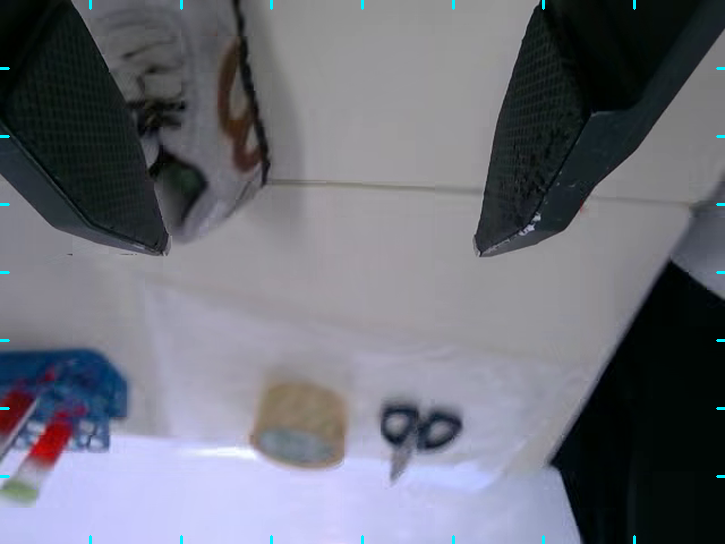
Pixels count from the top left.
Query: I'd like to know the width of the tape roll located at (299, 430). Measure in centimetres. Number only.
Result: 8.6
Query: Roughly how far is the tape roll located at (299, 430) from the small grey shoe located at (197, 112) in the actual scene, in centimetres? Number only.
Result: 29.5
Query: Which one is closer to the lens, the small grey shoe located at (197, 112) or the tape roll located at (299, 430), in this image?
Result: small grey shoe
